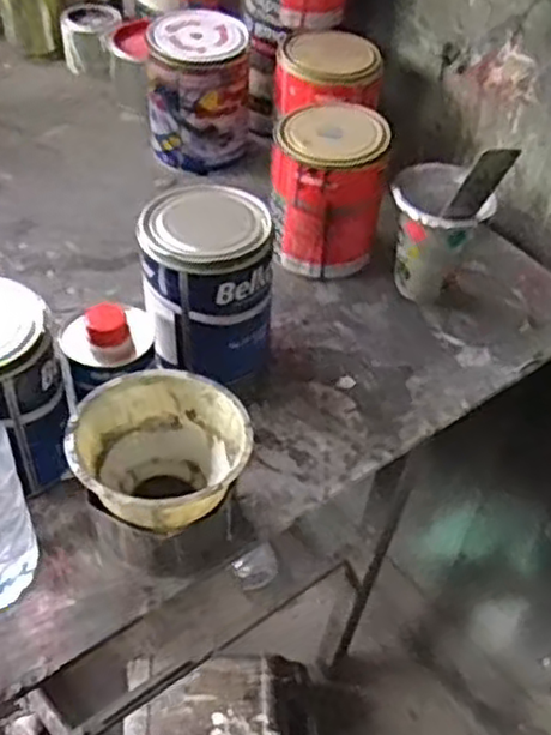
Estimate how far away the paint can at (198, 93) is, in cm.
93.0
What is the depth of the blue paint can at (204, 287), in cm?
72.2
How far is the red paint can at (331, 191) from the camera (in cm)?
83.3
